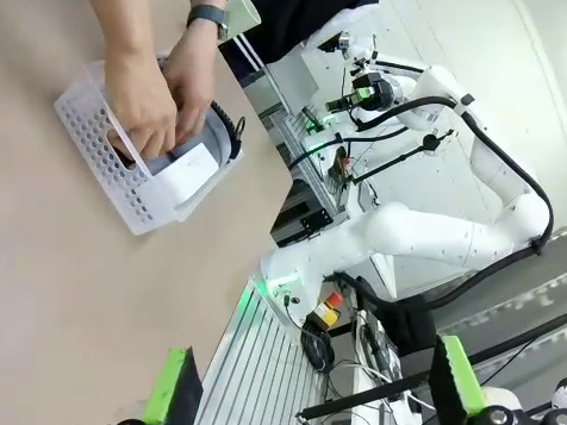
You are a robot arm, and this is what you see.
Point (176, 345) appears at a camera distance of 492mm.
Measured from the camera, point (104, 310) is 415mm away.
The range from the camera to point (19, 143) is 392mm.
The distance from point (337, 332) to point (30, 214) is 1040mm.
From the lens, point (337, 332) is about 1260mm away.
The range from the camera to point (543, 366) is 2264mm.
Comparing point (30, 214) with point (325, 256), the object at greater depth is point (325, 256).
Between point (325, 256) and point (19, 143), the distance is 764mm.
